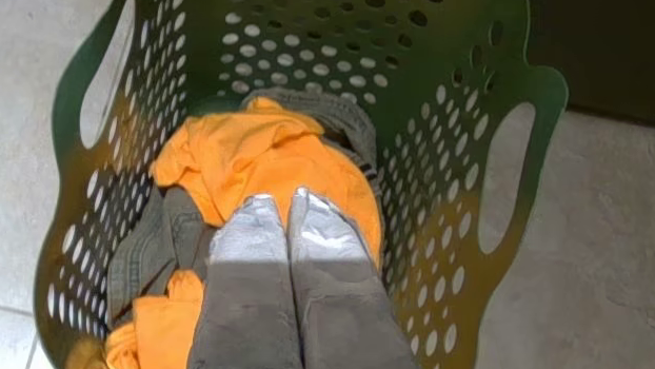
Input: Is a grey garment visible? Write 1 for yes and 0 for no.
Output: 1
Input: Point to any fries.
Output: I don't see the fries anywhere in the frame.
Input: How far into the scene is point (230, 23), counting from the camera? Roughly is fine. Answer in a sentence.
Output: The camera is 0.67 m from point (230, 23).
Input: Tell me how far into the scene point (223, 73) sits, measured from the camera. Roughly is fine. Answer in a sentence.
Output: I'd say 0.74 m.
